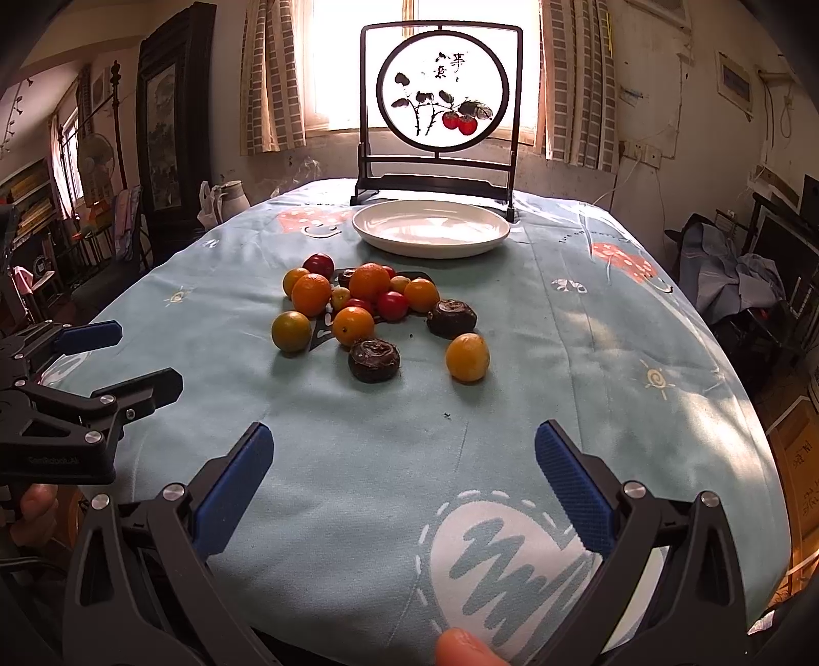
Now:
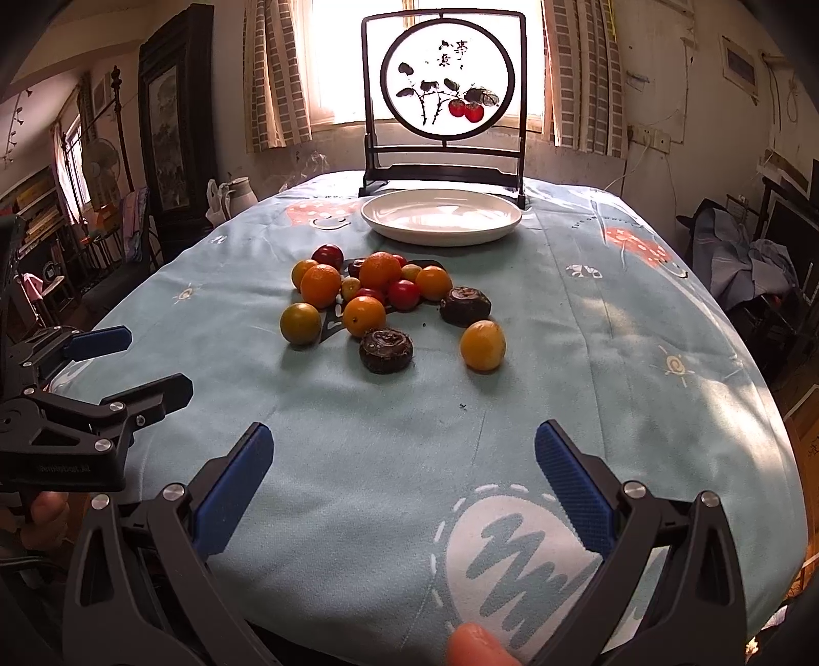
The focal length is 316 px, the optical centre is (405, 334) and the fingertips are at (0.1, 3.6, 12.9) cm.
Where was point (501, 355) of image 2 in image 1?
[485, 367]
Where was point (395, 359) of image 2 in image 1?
[383, 368]
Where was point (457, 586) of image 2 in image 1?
[440, 586]
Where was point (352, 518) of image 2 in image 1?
[340, 521]
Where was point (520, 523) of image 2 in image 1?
[500, 527]
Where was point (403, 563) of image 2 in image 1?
[388, 563]
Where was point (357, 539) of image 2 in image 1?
[344, 540]
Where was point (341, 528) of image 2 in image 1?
[329, 530]
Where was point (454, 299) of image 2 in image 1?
[441, 312]
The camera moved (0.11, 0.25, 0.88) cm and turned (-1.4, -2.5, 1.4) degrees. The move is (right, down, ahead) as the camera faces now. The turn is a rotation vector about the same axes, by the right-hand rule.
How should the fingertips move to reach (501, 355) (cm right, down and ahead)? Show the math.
Same point in image 1: (485, 367)
Lens distortion: small
Without the rotation = (485, 367) rotated by (1.4, 2.5, -1.4) degrees = (500, 357)
Parallax in y = 357 - 355 = 2 px, too small to triangulate
Depth ≈ 23.6 cm
Right of the camera ≈ 7.4 cm
Down from the camera ≈ 1.6 cm
Offset = (right, down, depth) - fingertips = (7.4, 1.6, 23.6) - (0.1, 3.6, 12.9) = (7.3, -2.0, 10.7) cm
Would closing now pinch that exact spot? no
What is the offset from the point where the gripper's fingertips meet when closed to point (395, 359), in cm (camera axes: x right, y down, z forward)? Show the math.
Same point in image 1: (383, 368)
Lens distortion: small
Without the rotation = (383, 368) rotated by (1.4, 2.5, -1.4) degrees = (398, 361)
Parallax in x = 398 - 395 = 3 px, too small to triangulate
Depth ≈ 24.1 cm
Right of the camera = (x - centre x) · depth / focal length = (395 - 405) · 24.1 / 316 = -0.8 cm
Down from the camera = (y - centre y) · depth / focal length = (359 - 334) · 24.1 / 316 = 1.9 cm
Offset = (right, down, depth) - fingertips = (-0.8, 1.9, 24.1) - (0.1, 3.6, 12.9) = (-0.9, -1.7, 11.2) cm
Would closing now pinch that exact spot? no
